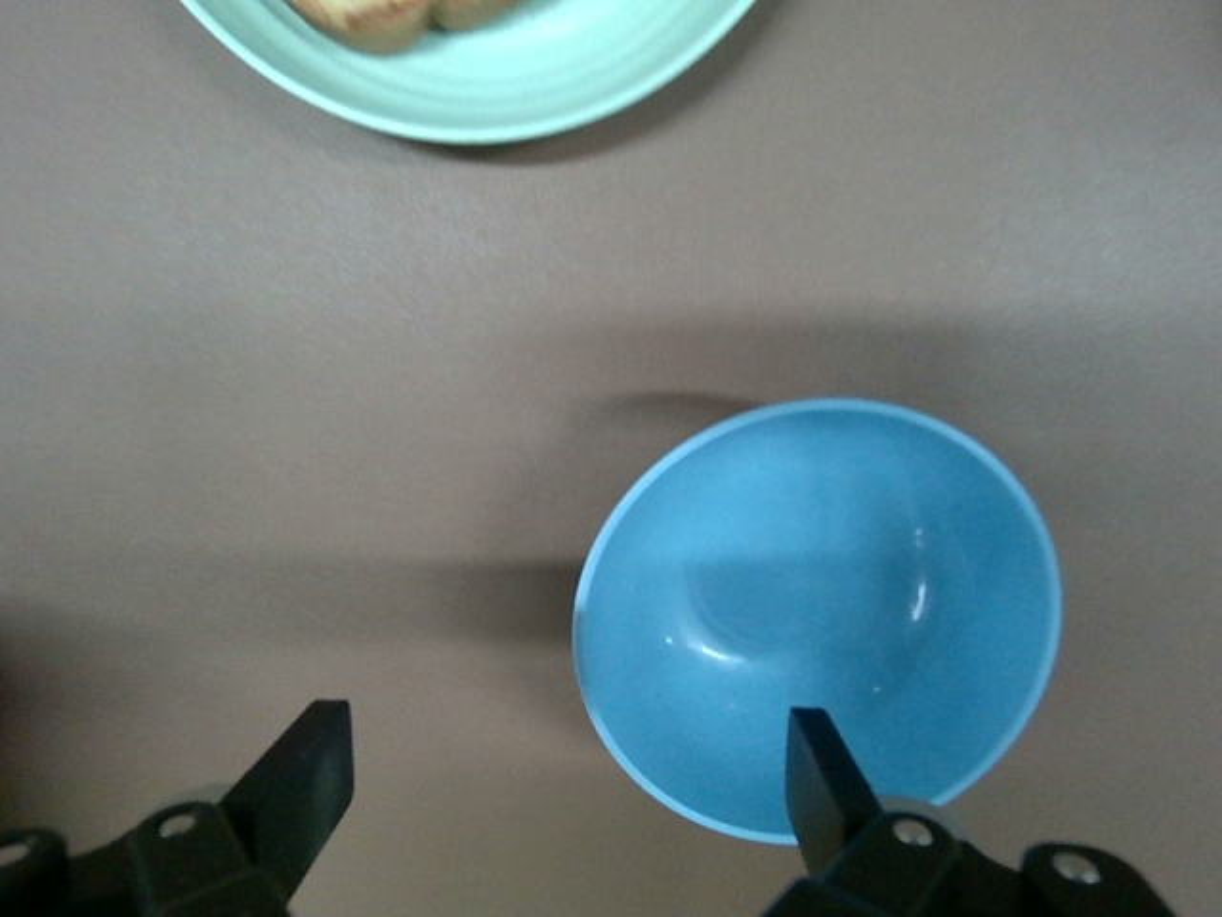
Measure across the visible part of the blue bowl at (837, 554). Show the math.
True span ≈ 13.6 cm
Edge pixels: (577, 678), (1053, 553)
Apparent span = √((1053 - 577)² + (678 - 553)²) = 492 px
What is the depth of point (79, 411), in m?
0.246
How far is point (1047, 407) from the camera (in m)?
0.246
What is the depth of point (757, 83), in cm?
22.3
